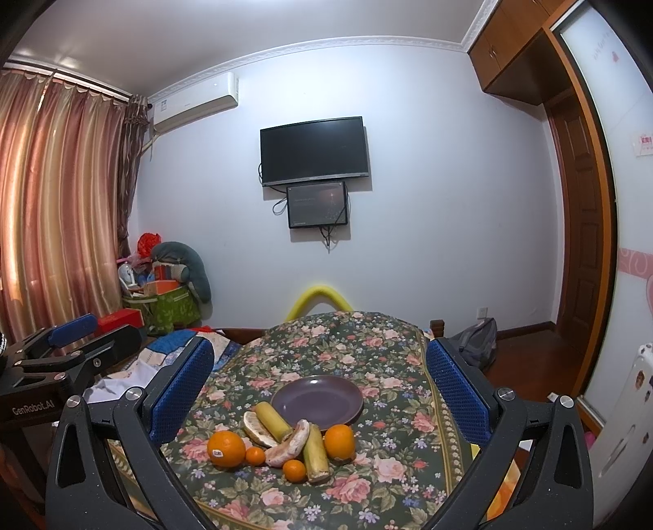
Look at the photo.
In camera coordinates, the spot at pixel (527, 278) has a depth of 1.5 meters.
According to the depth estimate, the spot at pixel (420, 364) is 0.6 meters from the camera.
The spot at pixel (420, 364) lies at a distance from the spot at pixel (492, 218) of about 1.5 meters.
